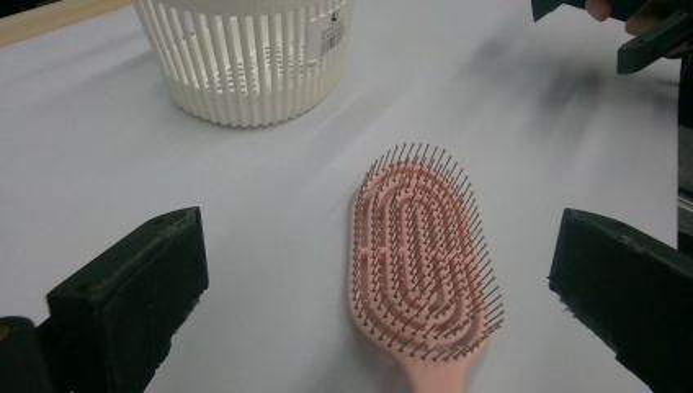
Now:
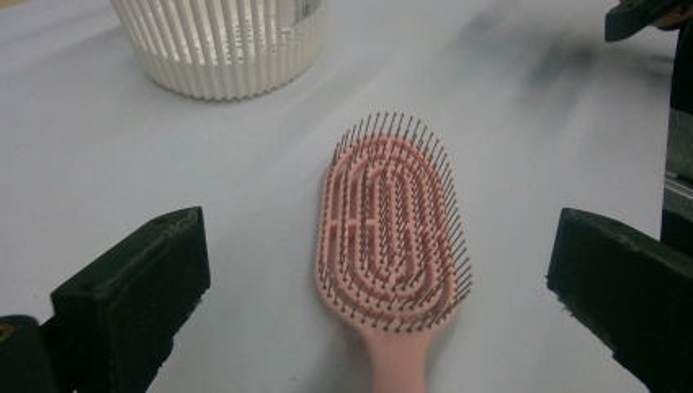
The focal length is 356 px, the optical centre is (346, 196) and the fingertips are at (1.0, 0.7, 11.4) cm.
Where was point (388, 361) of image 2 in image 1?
[427, 388]
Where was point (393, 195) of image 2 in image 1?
[420, 223]
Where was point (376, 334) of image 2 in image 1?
[415, 363]
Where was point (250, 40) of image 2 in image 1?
[278, 70]
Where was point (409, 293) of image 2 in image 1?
[442, 321]
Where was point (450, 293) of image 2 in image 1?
[481, 322]
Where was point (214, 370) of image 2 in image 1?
out of view
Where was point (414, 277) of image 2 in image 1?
[445, 305]
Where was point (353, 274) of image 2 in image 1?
[387, 302]
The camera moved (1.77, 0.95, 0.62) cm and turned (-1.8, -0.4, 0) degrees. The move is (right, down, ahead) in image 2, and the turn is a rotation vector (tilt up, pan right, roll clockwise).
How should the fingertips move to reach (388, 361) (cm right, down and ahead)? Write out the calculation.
Same point in image 1: (427, 388)
Lens distortion: small
Corrected for the turn = (427, 388) rotated by (1.8, 0.4, 0) degrees = (428, 374)
Shift in x = 428 - 388 = 40 px
Pixels from centre = 428 - 346 = 82 px
Depth = (focal length * move right - pixels from centre * move ahead) / shift = (356 * 1.77 - 82 * 0.62) / 40 = (630.12 - 50.84) / 40 = 579.28 / 40 = 14.5 cm
Right of the camera = (x - centre x) * depth / focal length = (388 - 346) * 14.5 / 356 = 1.7 cm
Down from the camera = (y - centre y) * depth / focal length = (361 - 196) * 14.5 / 356 = 6.7 cm
From the fingertips = (right, down, depth) - fingertips = (1.7, 6.7, 14.5) - (1.0, 0.7, 11.4) = (0.7, 6.0, 3.1) cm
If I closed now, would that point be between the fingertips? no
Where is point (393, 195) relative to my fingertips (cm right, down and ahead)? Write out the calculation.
Same point in image 1: (420, 223)
Lens distortion: small
Corrected for the turn = (420, 223) rotated by (1.8, 0.4, 0) degrees = (422, 212)
Shift in x = 422 - 393 = 29 px
Pixels from centre = 422 - 346 = 76 px
Depth = (focal length * move right - pixels from centre * move ahead) / shift = (356 * 1.77 - 76 * 0.62) / 29 = (630.12 - 47.12) / 29 = 583 / 29 = 20.1 cm
Right of the camera = (x - centre x) * depth / focal length = (393 - 346) * 20.1 / 356 = 2.7 cm
Down from the camera = (y - centre y) * depth / focal length = (195 - 196) * 20.1 / 356 = -0.1 cm
From the fingertips = (right, down, depth) - fingertips = (2.7, -0.1, 20.1) - (1.0, 0.7, 11.4) = (1.7, -0.8, 8.7) cm
If I closed now, would that point be between the fingertips? no
